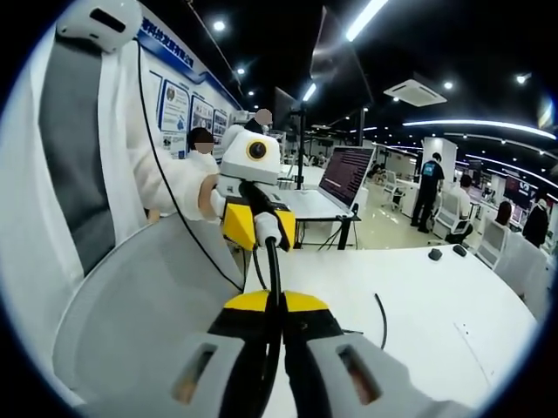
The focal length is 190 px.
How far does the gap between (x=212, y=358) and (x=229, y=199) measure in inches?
5.69

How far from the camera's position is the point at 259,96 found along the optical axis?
422.9 cm

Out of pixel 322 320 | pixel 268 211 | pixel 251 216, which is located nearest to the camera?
pixel 322 320

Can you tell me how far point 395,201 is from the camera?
3.987m

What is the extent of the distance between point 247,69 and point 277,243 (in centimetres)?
407.6

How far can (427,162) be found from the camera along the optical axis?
8.490ft

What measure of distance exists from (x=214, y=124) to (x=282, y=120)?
2.210 metres

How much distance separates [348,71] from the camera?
404 millimetres

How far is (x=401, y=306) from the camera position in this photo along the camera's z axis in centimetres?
36.5

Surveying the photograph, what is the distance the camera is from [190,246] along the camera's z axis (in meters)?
0.322

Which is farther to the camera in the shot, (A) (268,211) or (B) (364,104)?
(B) (364,104)

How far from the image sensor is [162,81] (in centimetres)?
137.8

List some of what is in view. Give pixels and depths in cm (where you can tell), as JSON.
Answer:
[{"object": "cable", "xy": [272, 266]}, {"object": "gland", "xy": [268, 228], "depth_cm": 14.2}]

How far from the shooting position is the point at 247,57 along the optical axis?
96.04 inches

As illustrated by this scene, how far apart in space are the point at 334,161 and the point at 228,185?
0.701m

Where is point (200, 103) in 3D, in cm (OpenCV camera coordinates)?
(-124.5, -167.9, 235.2)

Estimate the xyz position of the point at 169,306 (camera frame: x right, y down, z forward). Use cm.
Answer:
(-17.3, 15.4, 22.2)

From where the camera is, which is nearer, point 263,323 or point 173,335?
point 263,323
